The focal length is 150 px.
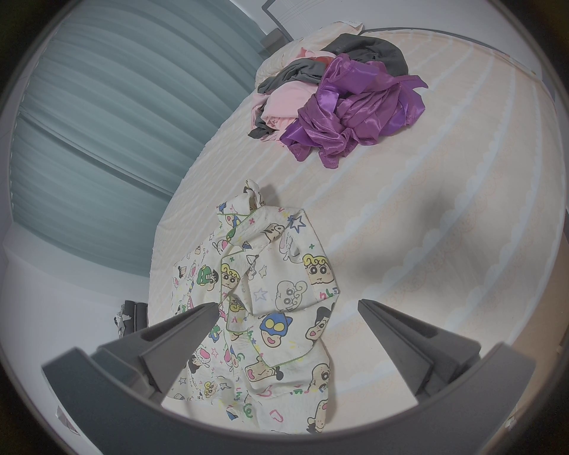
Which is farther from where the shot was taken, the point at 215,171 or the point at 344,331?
the point at 215,171

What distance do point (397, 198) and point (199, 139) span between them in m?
1.552

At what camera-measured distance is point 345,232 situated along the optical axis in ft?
0.615

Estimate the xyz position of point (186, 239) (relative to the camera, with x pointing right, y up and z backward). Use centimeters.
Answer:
(-37.7, -4.3, -53.4)

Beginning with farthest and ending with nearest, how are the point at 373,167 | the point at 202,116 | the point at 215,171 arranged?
the point at 202,116, the point at 215,171, the point at 373,167

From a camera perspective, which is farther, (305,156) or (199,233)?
(199,233)

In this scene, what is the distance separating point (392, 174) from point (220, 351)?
1.389 feet

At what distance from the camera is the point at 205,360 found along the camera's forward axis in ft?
0.823

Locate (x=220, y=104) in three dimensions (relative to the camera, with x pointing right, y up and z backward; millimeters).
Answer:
(-538, 1068, -1038)

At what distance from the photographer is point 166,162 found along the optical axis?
114.1cm

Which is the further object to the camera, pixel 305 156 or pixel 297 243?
pixel 305 156

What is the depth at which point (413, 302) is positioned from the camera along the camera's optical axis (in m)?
0.116

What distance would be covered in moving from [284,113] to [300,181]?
16.2 cm

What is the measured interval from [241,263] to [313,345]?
0.580ft

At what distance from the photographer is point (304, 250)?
21.3 centimetres

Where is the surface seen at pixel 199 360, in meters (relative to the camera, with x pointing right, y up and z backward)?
(-0.196, -0.307, -0.258)

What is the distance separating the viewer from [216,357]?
0.803 feet

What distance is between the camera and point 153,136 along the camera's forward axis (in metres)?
0.945

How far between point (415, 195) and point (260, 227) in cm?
20.6

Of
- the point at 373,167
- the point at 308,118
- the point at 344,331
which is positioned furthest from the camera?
the point at 308,118

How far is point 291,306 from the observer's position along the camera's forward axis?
0.600ft

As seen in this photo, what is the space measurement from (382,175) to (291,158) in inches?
7.47

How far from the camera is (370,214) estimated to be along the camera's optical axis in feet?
0.571
